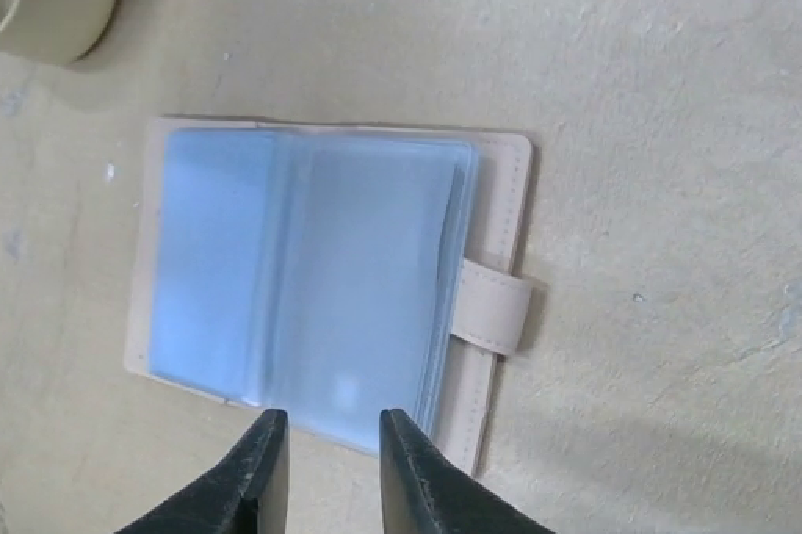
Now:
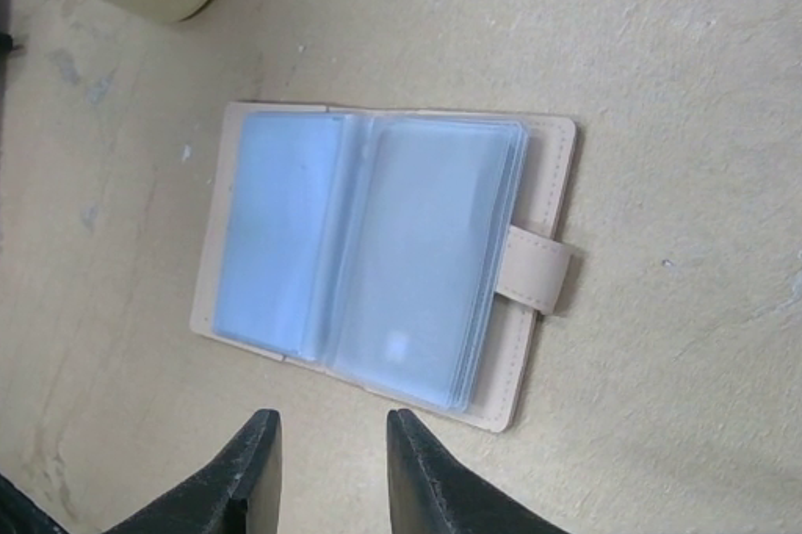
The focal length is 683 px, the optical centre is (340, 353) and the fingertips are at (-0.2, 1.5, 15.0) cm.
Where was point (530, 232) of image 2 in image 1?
[485, 267]
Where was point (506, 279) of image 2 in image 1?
[462, 319]
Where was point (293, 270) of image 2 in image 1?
[230, 306]
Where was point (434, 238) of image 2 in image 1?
[381, 273]
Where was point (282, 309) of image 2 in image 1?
[221, 349]
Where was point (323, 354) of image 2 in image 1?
[267, 399]
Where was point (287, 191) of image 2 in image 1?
[218, 218]
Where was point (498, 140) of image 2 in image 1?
[446, 163]
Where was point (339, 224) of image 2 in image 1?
[276, 256]
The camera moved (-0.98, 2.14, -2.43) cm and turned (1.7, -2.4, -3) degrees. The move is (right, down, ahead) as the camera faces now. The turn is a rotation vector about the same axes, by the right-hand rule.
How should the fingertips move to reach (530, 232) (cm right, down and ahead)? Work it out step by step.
Match in image 1: (485, 267)
Lens distortion: small
Without the rotation = (485, 267) rotated by (-1.7, 2.4, 3) degrees = (518, 295)
Parallax in y = 295 - 232 = 63 px
Pixels from centre = 295 - 353 = -58 px
Depth = (focal length · move down - pixels from centre · move ahead) / parallax = (683 · 2.14 - (-58) · (-2.43)) / 63 = (1461.62 - 140.94) / 63 = 1320.68 / 63 = 21.0 cm
Right of the camera = (x - centre x) · depth / focal length = (530 - 340) · 21.0 / 683 = 5.8 cm
Down from the camera = (y - centre y) · depth / focal length = (232 - 353) · 21.0 / 683 = -3.7 cm
From the fingertips = (right, down, depth) - fingertips = (5.8, -3.7, 21.0) - (-0.2, 1.5, 15.0) = (6.0, -5.2, 6.0) cm
Would closing now pinch that exact spot? no
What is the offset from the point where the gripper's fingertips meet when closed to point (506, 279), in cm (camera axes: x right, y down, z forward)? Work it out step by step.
Match in image 1: (462, 319)
Lens distortion: small
Without the rotation = (462, 319) rotated by (-1.7, 2.4, 3) degrees = (493, 346)
Parallax in y = 346 - 279 = 67 px
Pixels from centre = 346 - 353 = -7 px
Depth = (focal length · move down - pixels from centre · move ahead) / parallax = (683 · 2.14 - (-7) · (-2.43)) / 67 = (1461.62 - 17.01) / 67 = 1444.61 / 67 = 21.6 cm
Right of the camera = (x - centre x) · depth / focal length = (506 - 340) · 21.6 / 683 = 5.2 cm
Down from the camera = (y - centre y) · depth / focal length = (279 - 353) · 21.6 / 683 = -2.3 cm
From the fingertips = (right, down, depth) - fingertips = (5.2, -2.3, 21.6) - (-0.2, 1.5, 15.0) = (5.4, -3.8, 6.6) cm
Would closing now pinch that exact spot? no
